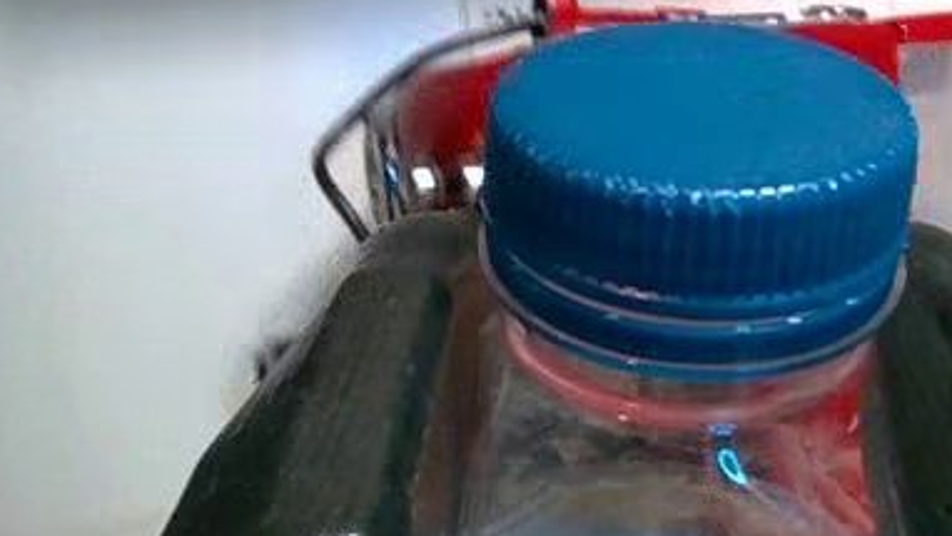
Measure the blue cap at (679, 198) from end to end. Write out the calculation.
True span ≈ 2.8 cm
Edge pixels: (485, 178), (907, 222)
Apparent span = √((907 - 485)² + (222 - 178)²) = 424 px
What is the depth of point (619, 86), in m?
0.074
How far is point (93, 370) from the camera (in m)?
0.521
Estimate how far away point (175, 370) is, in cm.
53.1
